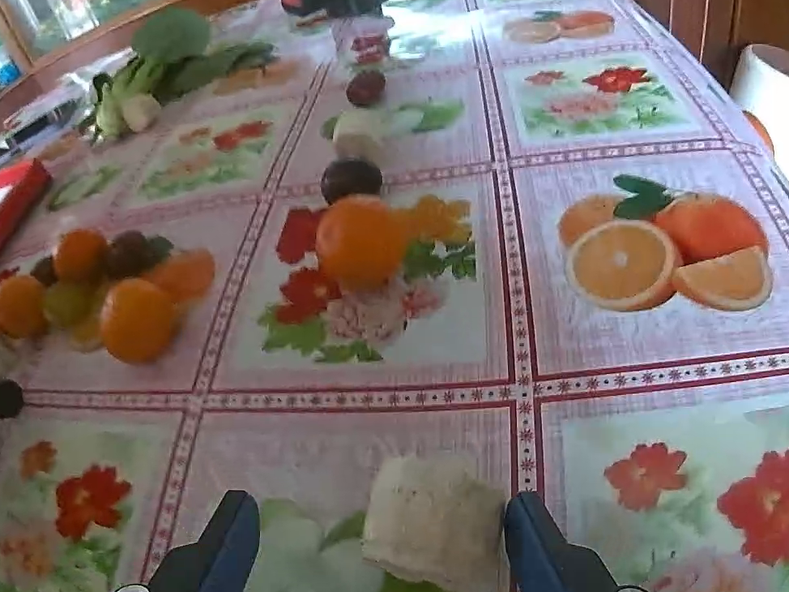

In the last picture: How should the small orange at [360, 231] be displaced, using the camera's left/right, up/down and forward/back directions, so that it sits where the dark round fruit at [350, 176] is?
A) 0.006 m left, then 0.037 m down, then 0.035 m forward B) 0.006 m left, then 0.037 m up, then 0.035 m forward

B)

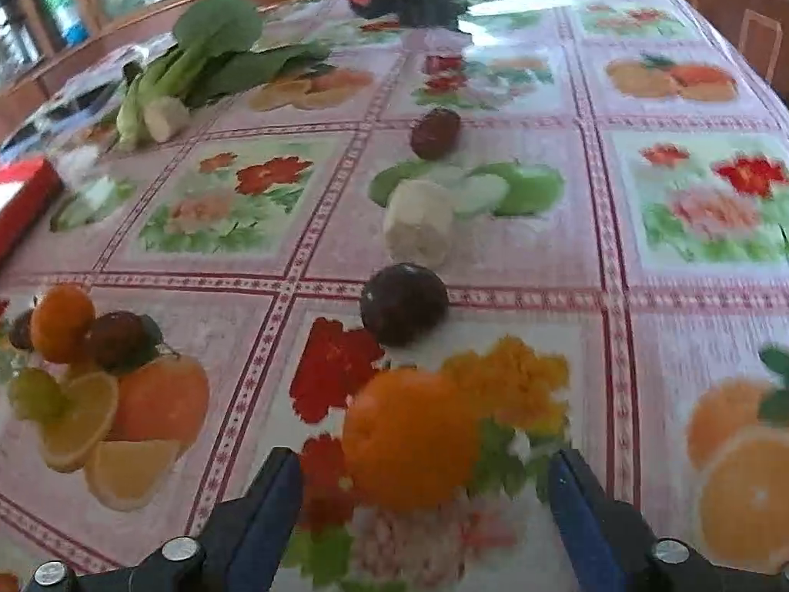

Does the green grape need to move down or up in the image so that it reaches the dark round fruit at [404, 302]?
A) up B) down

A)

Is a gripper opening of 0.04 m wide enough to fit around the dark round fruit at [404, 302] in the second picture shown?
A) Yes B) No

A)

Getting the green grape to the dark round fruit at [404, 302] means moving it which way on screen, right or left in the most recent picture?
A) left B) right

B)

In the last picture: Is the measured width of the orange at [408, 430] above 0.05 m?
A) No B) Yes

A)

